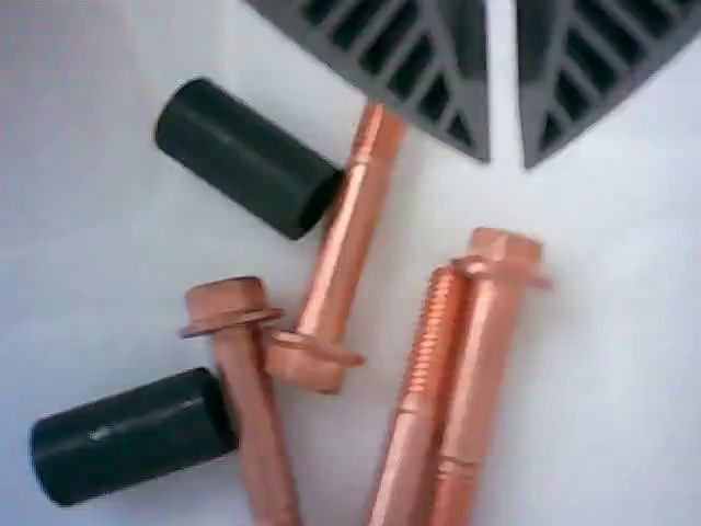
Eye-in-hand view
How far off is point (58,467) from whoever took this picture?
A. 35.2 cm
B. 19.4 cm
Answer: B
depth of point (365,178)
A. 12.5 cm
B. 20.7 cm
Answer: B
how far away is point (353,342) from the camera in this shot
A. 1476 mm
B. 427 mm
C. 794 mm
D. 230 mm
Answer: D
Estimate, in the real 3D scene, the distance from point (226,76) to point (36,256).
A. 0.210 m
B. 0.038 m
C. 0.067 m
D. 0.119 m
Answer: D
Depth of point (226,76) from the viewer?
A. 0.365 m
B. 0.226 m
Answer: B
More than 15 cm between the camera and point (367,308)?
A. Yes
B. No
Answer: A
